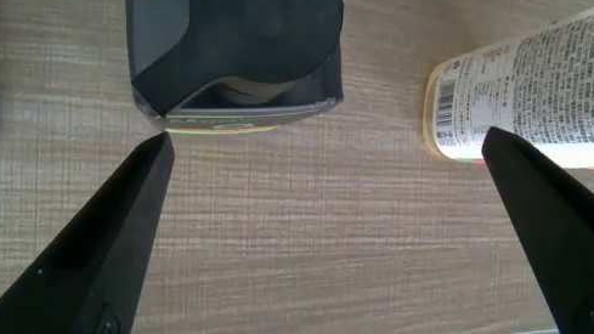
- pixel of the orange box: not visible
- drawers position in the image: not found
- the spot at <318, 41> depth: 7.7 cm
